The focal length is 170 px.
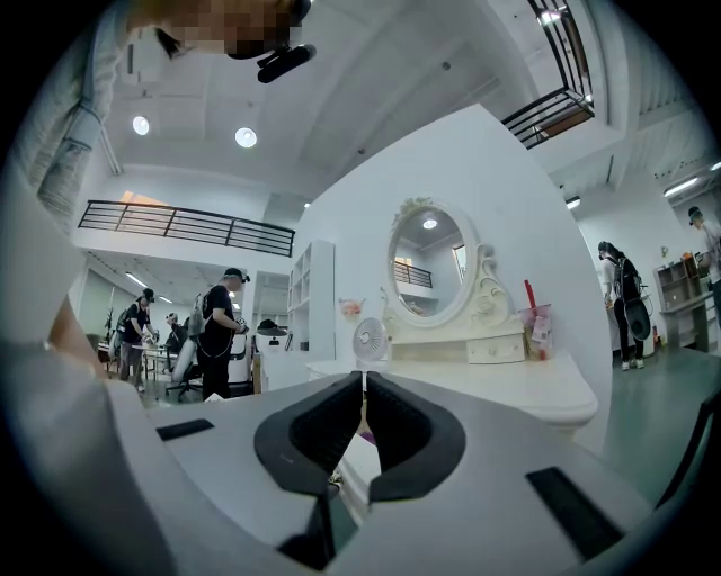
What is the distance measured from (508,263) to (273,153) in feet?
16.165

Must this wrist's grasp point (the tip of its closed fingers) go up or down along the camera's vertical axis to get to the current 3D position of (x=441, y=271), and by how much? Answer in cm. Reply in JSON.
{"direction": "up", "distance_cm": 12.4}

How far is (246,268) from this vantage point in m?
2.956

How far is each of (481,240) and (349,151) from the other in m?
4.357

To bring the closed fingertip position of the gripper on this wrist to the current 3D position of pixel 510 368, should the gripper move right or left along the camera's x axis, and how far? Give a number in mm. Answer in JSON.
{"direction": "right", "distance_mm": 376}

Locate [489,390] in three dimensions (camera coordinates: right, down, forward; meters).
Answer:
(0.233, 0.191, 0.239)

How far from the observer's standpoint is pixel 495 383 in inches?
10.46

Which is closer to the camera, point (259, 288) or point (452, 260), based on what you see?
point (452, 260)

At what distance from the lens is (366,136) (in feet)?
10.485

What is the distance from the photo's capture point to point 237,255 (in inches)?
115.09

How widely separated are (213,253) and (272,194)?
7.639ft

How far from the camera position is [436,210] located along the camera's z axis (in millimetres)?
763

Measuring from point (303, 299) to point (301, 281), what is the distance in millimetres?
270

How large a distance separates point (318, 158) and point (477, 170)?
14.189 feet

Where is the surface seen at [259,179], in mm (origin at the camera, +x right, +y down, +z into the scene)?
(-2680, -2816, 3629)

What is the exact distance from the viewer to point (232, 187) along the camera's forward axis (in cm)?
336.8

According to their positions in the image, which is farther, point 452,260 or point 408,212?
point 408,212

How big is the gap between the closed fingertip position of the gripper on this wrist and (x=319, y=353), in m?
1.420

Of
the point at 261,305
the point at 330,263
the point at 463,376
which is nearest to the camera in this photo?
the point at 463,376

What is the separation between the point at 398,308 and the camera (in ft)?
2.918

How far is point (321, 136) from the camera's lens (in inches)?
122.24

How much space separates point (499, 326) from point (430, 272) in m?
0.410

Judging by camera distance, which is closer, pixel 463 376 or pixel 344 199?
pixel 463 376

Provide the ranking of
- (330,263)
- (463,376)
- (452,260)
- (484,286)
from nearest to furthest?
(463,376), (484,286), (452,260), (330,263)

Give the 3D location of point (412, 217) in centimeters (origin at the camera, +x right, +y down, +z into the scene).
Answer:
(28.7, -39.1, 90.2)

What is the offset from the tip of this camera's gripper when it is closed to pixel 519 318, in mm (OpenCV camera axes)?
(523, 53, 327)

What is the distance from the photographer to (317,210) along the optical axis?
2410mm
